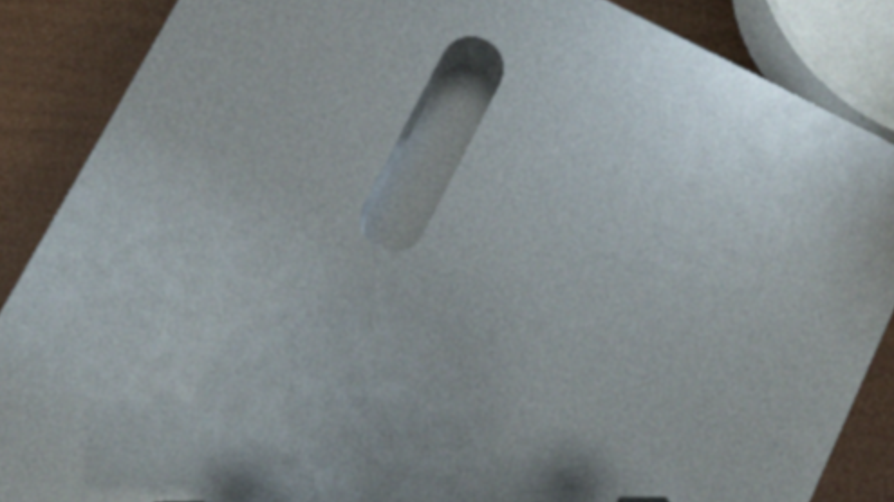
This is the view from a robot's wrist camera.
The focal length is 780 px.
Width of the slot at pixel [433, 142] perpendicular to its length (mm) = 15
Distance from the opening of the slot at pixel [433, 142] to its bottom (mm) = 18
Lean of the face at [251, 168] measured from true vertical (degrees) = 90
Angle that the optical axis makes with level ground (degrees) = 82
